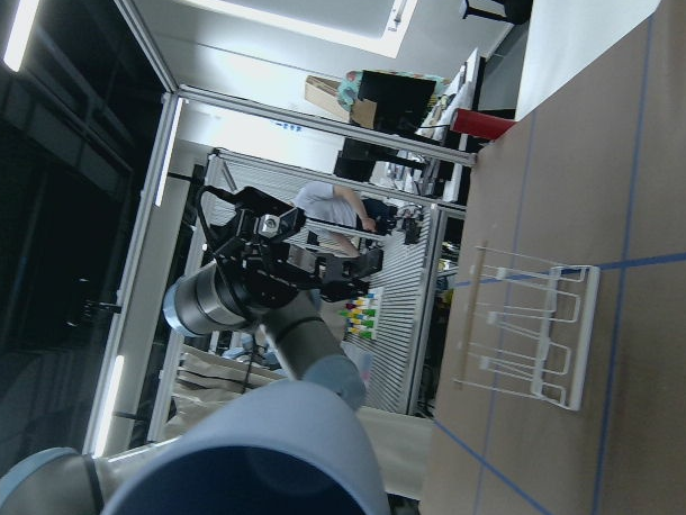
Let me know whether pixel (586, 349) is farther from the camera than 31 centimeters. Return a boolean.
True
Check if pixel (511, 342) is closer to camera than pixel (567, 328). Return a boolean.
False
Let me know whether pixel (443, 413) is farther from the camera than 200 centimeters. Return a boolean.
False
